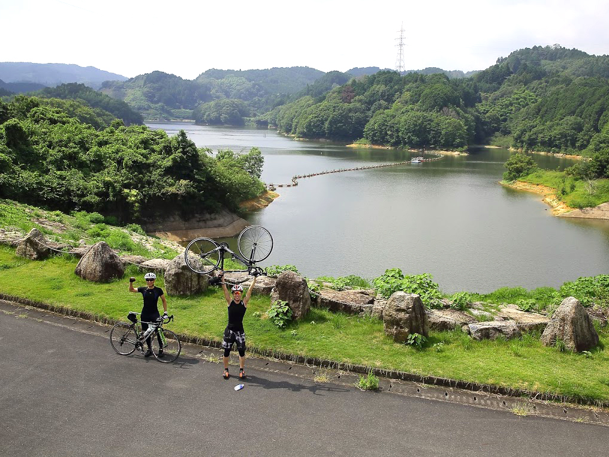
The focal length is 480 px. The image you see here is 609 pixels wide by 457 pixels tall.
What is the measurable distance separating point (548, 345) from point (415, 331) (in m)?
2.98

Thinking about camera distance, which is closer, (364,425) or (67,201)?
(364,425)

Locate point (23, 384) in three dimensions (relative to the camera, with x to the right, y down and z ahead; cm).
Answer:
(-531, 294, 907)

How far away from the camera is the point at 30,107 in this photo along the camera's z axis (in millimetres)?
49571

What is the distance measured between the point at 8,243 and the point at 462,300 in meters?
15.2

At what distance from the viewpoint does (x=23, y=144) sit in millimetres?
37427

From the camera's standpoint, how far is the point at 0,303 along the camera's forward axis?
13015mm

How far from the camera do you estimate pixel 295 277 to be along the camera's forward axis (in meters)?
11.9

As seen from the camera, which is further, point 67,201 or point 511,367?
point 67,201

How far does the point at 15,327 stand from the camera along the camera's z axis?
38.0 ft

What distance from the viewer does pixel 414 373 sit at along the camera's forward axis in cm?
975

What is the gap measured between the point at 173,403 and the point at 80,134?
39.7m

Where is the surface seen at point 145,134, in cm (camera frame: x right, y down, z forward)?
(-1524, -902, 4610)

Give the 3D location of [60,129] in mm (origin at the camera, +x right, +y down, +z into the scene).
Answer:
(-21289, -8643, 41772)

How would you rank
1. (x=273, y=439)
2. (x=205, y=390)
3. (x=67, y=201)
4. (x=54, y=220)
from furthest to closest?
(x=67, y=201) > (x=54, y=220) > (x=205, y=390) > (x=273, y=439)

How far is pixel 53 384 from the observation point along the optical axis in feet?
29.9

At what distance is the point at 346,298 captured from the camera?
12.9 meters

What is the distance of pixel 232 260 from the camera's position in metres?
20.1

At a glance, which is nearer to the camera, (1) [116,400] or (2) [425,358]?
(1) [116,400]

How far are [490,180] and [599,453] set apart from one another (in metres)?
75.7

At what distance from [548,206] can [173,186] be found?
45.0m

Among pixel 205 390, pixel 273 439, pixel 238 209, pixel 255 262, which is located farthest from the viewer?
pixel 238 209

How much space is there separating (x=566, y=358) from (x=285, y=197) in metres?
54.3
